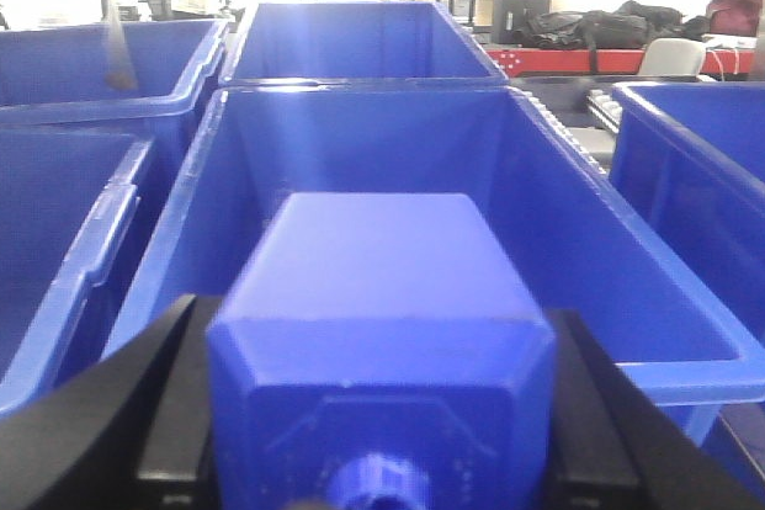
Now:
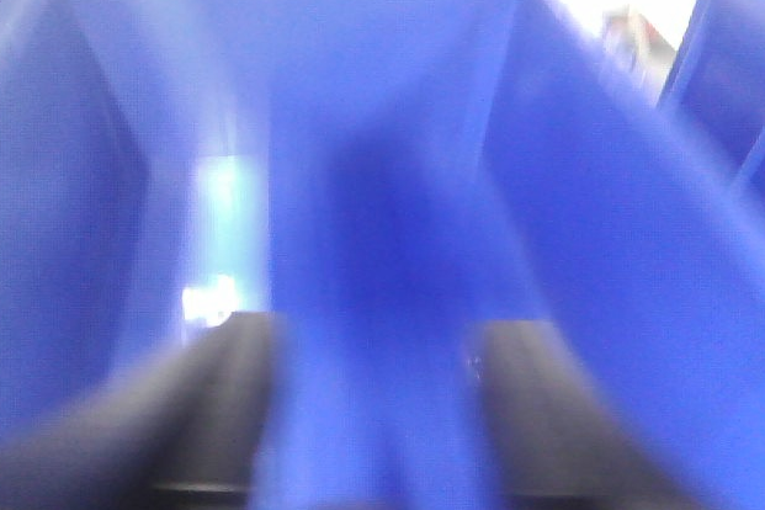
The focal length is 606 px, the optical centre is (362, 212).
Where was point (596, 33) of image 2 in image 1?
[547, 123]
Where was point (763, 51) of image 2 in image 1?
[657, 137]
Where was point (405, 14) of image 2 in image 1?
[435, 119]
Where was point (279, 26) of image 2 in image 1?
[355, 126]
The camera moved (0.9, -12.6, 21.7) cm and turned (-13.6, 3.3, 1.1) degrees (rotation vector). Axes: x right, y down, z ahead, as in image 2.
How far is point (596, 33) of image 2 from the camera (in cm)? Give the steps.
Same point in image 1: (547, 123)
Lens distortion: small
With the camera's turn undone = (547, 123) rotated by (13.6, -3.3, -1.1) degrees = (517, -33)
Disparity in x = 517 - 596 = -79 px
Pixels from centre = 517 - 362 = 155 px
Depth = (focal length * move right - pixels from centre * move ahead) / disparity = (606 * 0.9 - 155 * 21.7) / (-79) = (545.4 - 3363.5) / (-79) = -2818.1 / (-79) = 35.7 cm
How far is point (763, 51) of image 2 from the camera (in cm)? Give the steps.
Same point in image 1: (657, 137)
Lens distortion: small
With the camera's turn undone = (657, 137) rotated by (13.6, -3.3, -1.1) degrees = (628, -18)
Disparity in x = 628 - 763 = -135 px
Pixels from centre = 628 - 362 = 266 px
Depth = (focal length * move right - pixels from centre * move ahead) / disparity = (606 * 0.9 - 266 * 21.7) / (-135) = (545.4 - 5772.2) / (-135) = -5226.8 / (-135) = 38.7 cm
